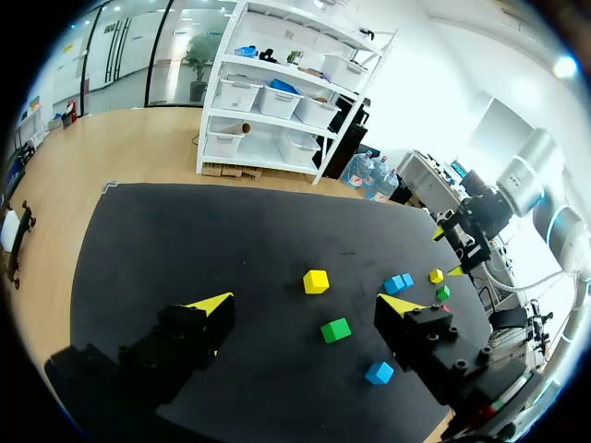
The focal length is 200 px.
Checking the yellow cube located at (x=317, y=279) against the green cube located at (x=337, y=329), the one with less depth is the green cube.
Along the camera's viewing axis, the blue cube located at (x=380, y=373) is 22.2 cm out.
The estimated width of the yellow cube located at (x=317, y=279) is 4.0 cm.
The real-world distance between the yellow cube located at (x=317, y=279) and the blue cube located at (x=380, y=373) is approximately 19.4 cm.
